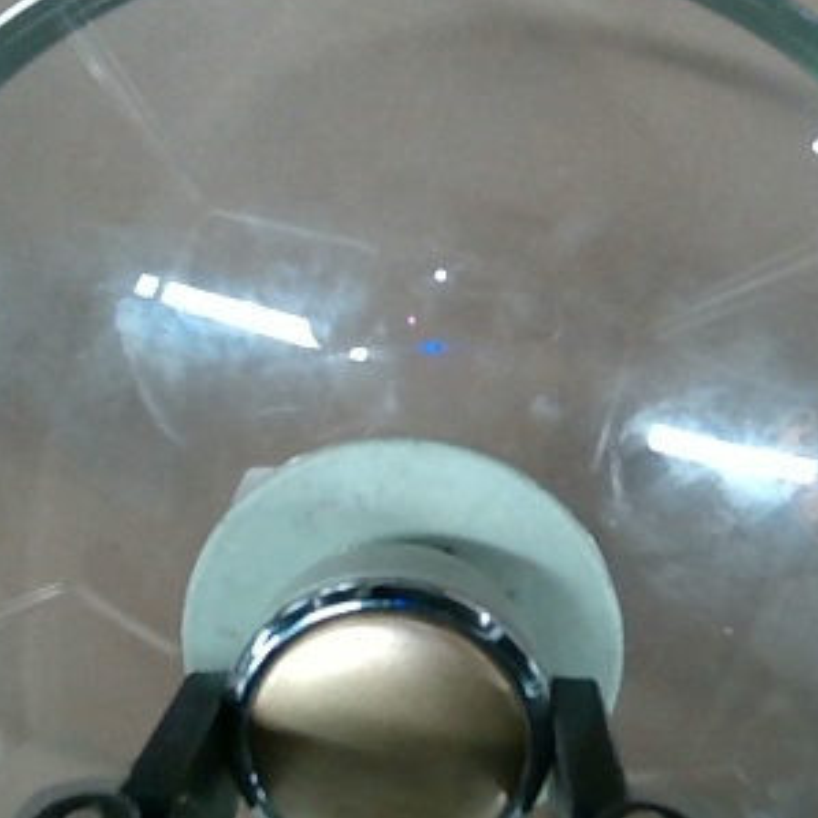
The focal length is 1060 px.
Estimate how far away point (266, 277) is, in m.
0.244
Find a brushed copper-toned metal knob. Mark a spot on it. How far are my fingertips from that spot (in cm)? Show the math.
Where the fingertips would meet: at (390, 771), depth ≈ 16.4 cm
Brushed copper-toned metal knob: at (384, 726), depth ≈ 14.4 cm
Forward = object depth - fingertip depth = 14.4 - 16.4 = -2.0 cm
Right of the fingertips ≈ 0.0 cm
Down from the fingertips ≈ -1.4 cm
Distance = sqrt(forward^2 + right^2 + down^2) = sqrt((-2.0)^2 + 0.0^2 + (-1.4)^2) = 2.4 cm
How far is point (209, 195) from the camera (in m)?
0.239
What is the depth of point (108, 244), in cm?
23.9
